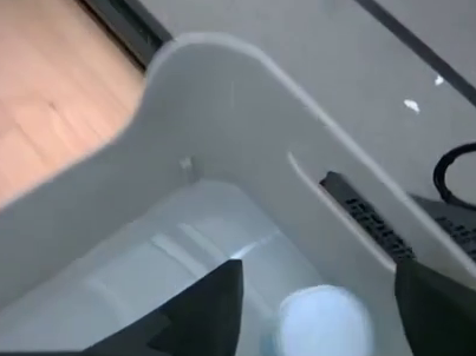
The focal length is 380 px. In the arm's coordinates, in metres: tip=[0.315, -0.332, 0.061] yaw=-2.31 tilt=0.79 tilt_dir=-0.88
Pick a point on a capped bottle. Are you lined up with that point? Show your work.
Capped bottle: at (318, 336)
Going straight down, the gripper lands at: (312, 278)
Offset right in the picture ≈ 0.000 m
Offset up in the picture ≈ -0.018 m
Picture right, in the arm's axes = (cos(yaw), sin(yaw)) = (cos(-2.31), sin(-2.31)) = (-0.674, -0.739)
Picture up, in the arm's axes = (-sin(yaw), cos(yaw)) = (0.739, -0.674)
Move = offset right × picture right + offset up × picture up = 0.000 × (-0.674, -0.739) + (-0.018) × (0.739, -0.674) = (-0.013, 0.012) m
Goal = tip + move = (0.315, -0.332) + (-0.013, 0.012) = (0.302, -0.320) m
Length of the move = √((-0.013)² + 0.012²) = 0.018 m
Lined up (within 0.02 m)? 0.018 < 0.02, so yes
